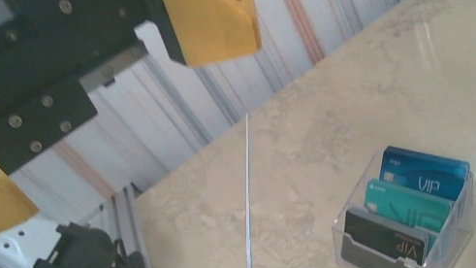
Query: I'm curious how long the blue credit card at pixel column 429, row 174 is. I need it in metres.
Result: I'd guess 0.084 metres.
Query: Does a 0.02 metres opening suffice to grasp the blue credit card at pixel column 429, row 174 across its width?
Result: No
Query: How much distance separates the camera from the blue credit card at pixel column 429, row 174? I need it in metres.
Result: 0.364 metres.
